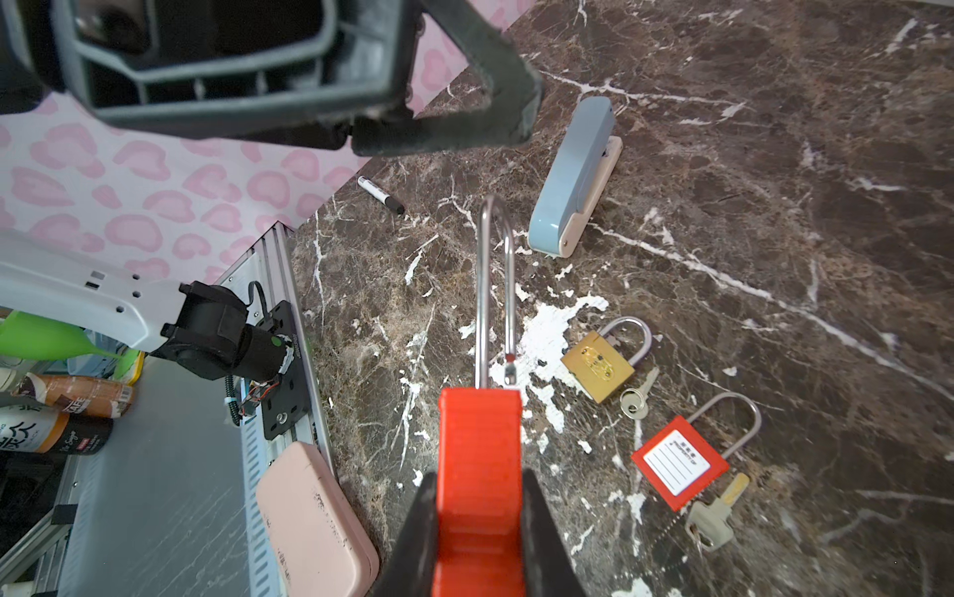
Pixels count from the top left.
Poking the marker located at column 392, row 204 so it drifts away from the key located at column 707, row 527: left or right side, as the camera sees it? Right.
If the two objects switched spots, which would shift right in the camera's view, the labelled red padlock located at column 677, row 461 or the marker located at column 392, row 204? The marker.
